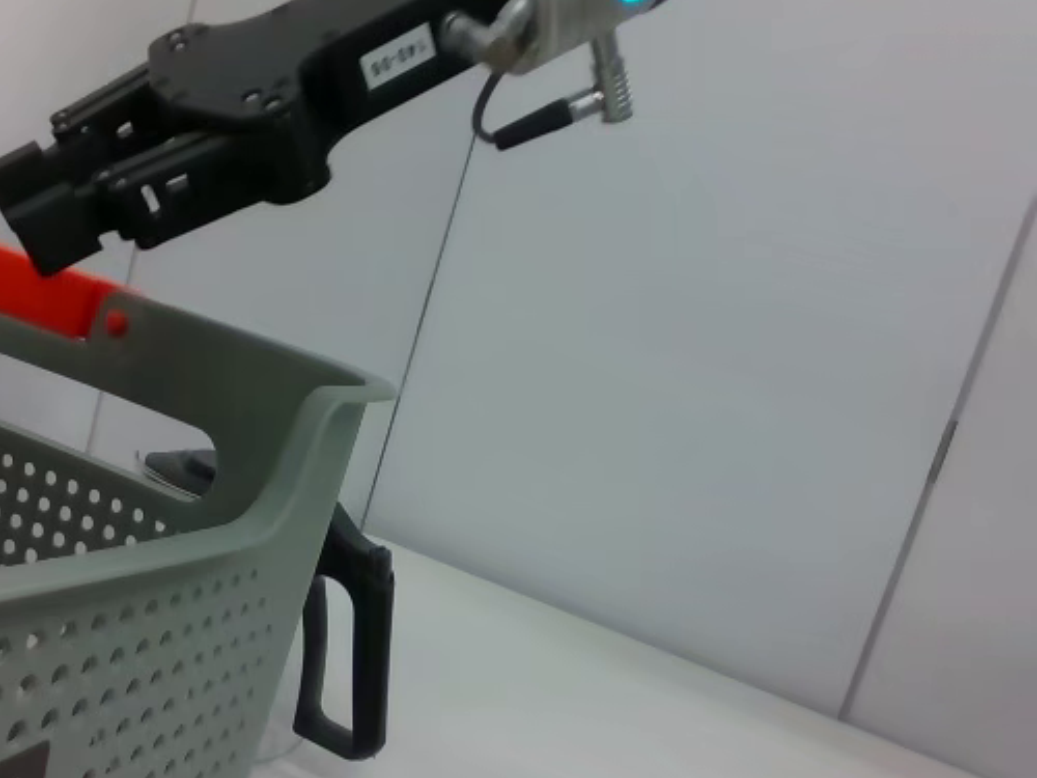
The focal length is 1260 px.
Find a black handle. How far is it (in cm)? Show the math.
Location: (353, 563)
Edges: (338, 755), (356, 527)
Size in the image = sqrt((356 - 338)^2 + (755 - 527)^2) = 229 px
Physical size ≈ 9.7 cm
Distance from the camera = focal length * physical size / size in the image = 1260 * 9.7 / 229 = 53.4 cm
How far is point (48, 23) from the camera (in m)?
0.56
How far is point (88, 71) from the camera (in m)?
0.59
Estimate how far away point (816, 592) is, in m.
0.86
